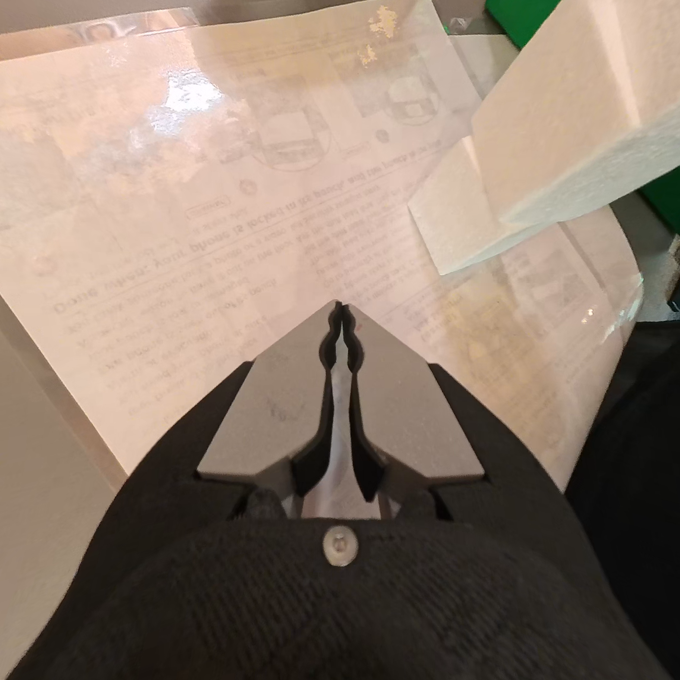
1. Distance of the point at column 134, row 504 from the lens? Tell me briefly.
About 60mm.
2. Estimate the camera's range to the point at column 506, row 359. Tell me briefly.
Roughly 179mm from the viewpoint.
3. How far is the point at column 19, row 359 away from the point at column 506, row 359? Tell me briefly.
Approximately 228mm.
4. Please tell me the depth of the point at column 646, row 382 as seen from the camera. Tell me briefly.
198mm from the camera.
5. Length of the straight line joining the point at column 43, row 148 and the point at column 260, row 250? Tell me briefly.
That's roughly 90mm.
